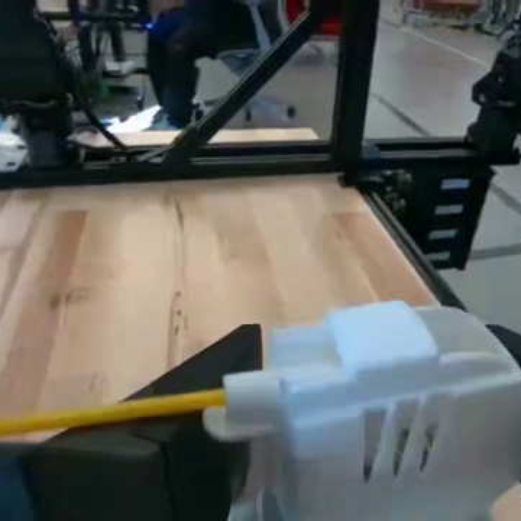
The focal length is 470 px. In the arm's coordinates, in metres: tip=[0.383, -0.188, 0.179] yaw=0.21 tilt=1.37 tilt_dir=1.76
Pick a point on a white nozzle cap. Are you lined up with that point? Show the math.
White nozzle cap: at (253, 400)
Going straight down, the gripper lands: below the image
Gap right in the image: about -0.023 m
Gap up in the image: about -0.032 m, ignoring height (the point only appears above the landing spot because of the viewpoint)
Image right, in the arm's axes = (cos(yaw), sin(yaw)) = (cos(0.21), sin(0.21)) = (0.978, 0.208)
Image up, in the arm's axes = (-sin(yaw), cos(yaw)) = (-0.208, 0.978)
Move = gap right * image right + gap up * image up = -0.023 * (0.978, 0.208) + (-0.032) * (-0.208, 0.978) = (-0.016, -0.036) m
New position = tip + move = (0.383, -0.188) + (-0.016, -0.036) = (0.367, -0.224) m
Distance to move = sqrt((-0.016)^2 + (-0.036)^2) = 0.039 m
Lined up (within 0.02 m)? 0.039 >= 0.02, so no
